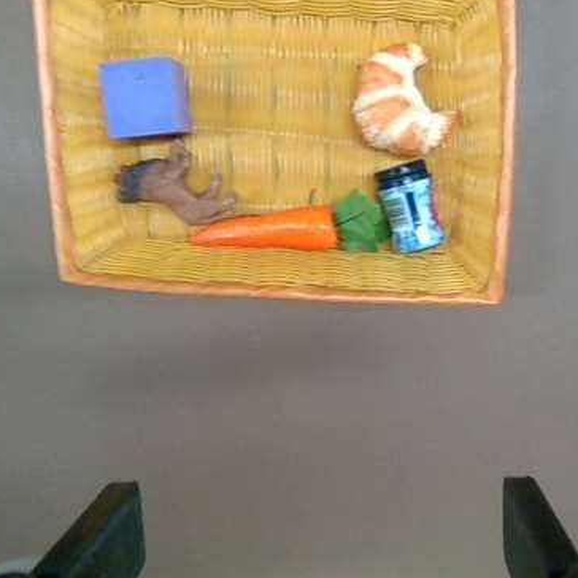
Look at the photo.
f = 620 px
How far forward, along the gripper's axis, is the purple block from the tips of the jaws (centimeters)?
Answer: 36.9 cm.
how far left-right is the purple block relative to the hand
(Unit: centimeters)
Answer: Left 16.9 cm.
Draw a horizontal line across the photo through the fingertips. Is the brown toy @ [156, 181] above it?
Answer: Yes.
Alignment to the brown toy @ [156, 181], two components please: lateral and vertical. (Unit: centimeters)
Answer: Left 17.4 cm and up 8.8 cm.
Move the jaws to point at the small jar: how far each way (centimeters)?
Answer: Right 4.9 cm and up 8.4 cm.
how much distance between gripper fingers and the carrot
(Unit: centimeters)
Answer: 40.9 cm.
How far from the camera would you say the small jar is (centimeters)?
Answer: 54.1 cm.
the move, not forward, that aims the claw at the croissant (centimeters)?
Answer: Right 4.1 cm and up 14.1 cm.
